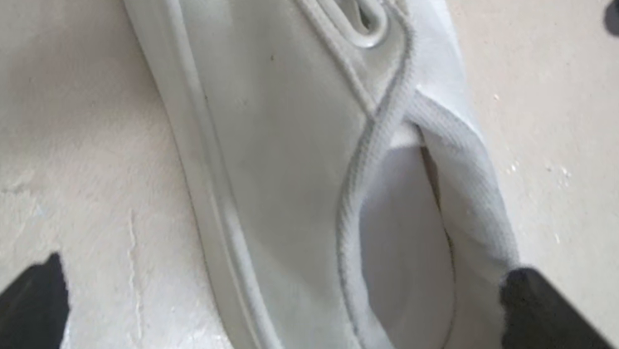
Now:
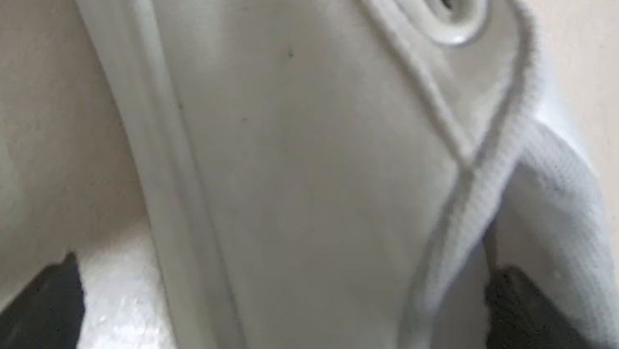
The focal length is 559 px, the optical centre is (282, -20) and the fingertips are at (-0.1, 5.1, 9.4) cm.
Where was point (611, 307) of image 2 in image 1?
[504, 232]
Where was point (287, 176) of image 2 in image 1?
[270, 135]
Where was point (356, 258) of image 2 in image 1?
[309, 181]
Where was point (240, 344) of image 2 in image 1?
[247, 259]
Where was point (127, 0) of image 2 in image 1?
[171, 29]
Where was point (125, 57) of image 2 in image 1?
[169, 64]
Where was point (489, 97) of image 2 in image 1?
[385, 76]
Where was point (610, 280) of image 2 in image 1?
[501, 213]
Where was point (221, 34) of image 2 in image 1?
[229, 46]
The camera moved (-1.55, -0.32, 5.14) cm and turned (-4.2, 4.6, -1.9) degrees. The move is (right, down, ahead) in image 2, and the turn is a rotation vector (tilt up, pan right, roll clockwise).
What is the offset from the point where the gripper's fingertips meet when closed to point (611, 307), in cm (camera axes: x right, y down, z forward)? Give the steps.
Same point in image 1: (504, 232)
Lens distortion: small
With the camera's turn undone = (504, 232) rotated by (4.2, -4.6, 1.9) degrees = (441, 184)
Parallax in x = 441 − 611 = -170 px
Pixels from centre = 441 − 282 = 159 px
Depth = (focal length × move right − pixels from centre × move ahead) ÷ parallax = (559 × (-1.55) − 159 × 5.14) ÷ (-170) = (-866.45 − 817.26) ÷ (-170) = -1683.71 ÷ (-170) = 9.9 cm
Right of the camera ≈ 5.9 cm
Down from the camera ≈ 5.4 cm
From the fingertips = (right, down, depth) − fingertips = (5.9, 5.4, 9.9) − (-0.1, 5.1, 9.4) = (6.0, 0.3, 0.5) cm
Between the fingers? no
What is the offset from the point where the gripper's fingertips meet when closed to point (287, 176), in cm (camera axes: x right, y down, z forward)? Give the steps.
Same point in image 1: (270, 135)
Lens distortion: small
With the camera's turn undone = (270, 135) rotated by (4.2, -4.6, 1.9) degrees = (221, 91)
Parallax in y = 91 − 176 = -85 px
Pixels from centre = 91 − (-20) = 111 px
Depth = (focal length × move down − pixels from centre × move ahead) ÷ parallax = (559 × (-0.32) − 111 × 5.14) ÷ (-85) = (-178.88 − 570.54) ÷ (-85) = -749.42 ÷ (-85) = 8.8 cm
Right of the camera ≈ 0.1 cm
Down from the camera ≈ 2.9 cm
From the fingertips = (right, down, depth) − fingertips = (0.1, 2.9, 8.8) − (-0.1, 5.1, 9.4) = (0.2, -2.2, -0.6) cm
Between the fingers? no
